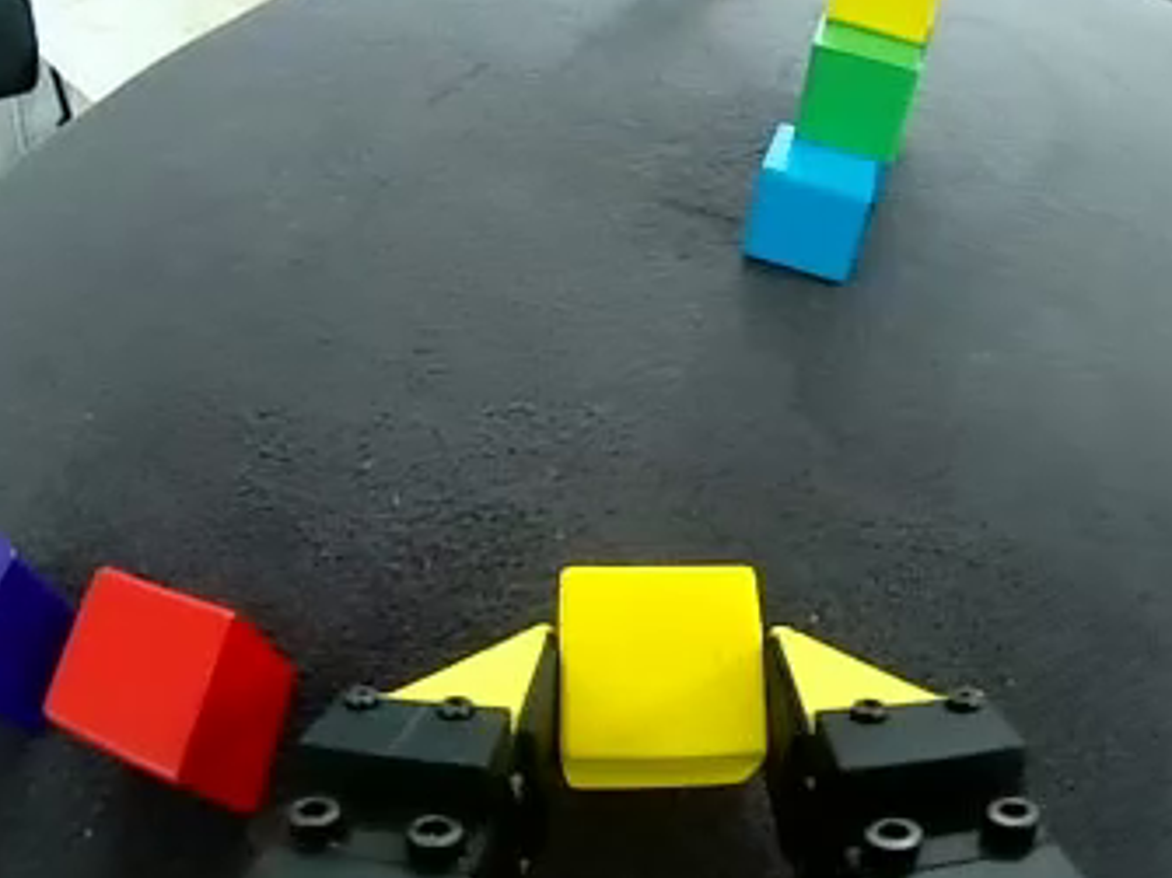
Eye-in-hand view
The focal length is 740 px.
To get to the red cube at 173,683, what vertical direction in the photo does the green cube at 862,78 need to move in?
Down
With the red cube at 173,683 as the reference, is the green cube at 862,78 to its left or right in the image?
Right
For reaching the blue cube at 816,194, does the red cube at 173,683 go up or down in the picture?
Up
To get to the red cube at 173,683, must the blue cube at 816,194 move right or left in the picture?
Left
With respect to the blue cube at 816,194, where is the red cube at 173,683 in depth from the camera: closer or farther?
Closer
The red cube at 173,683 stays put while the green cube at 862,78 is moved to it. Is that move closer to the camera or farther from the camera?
Closer
